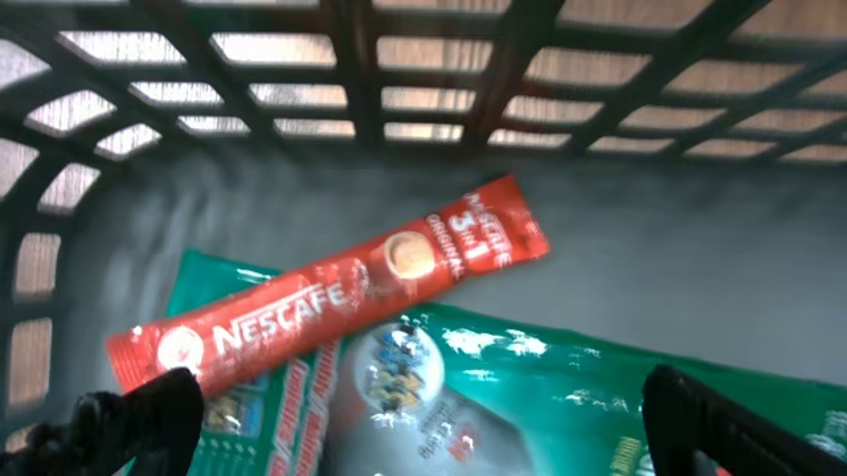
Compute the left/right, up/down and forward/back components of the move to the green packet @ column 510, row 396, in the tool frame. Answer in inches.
right by 1.3 in, then down by 2.1 in, then forward by 1.9 in
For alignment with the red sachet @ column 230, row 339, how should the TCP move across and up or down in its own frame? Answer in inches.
left by 2.6 in, then down by 1.0 in
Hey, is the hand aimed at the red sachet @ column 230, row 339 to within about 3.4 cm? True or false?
false
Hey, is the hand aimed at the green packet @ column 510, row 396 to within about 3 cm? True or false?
false
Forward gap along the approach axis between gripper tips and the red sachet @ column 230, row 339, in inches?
approx. 1.9 in
